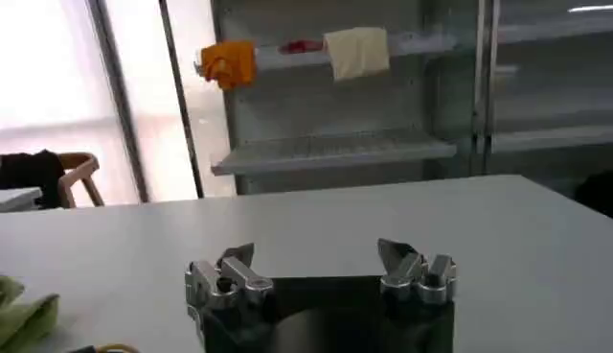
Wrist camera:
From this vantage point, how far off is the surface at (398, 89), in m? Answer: Approximately 1.434 m.
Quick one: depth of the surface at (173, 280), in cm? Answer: Approximately 37.6 cm.
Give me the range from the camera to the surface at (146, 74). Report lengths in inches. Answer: Approximately 68.2 in.
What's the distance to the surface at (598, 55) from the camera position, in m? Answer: Approximately 1.329 m.
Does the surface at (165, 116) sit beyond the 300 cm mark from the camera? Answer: No.
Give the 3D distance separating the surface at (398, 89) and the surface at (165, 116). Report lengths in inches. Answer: Approximately 50.2 in.
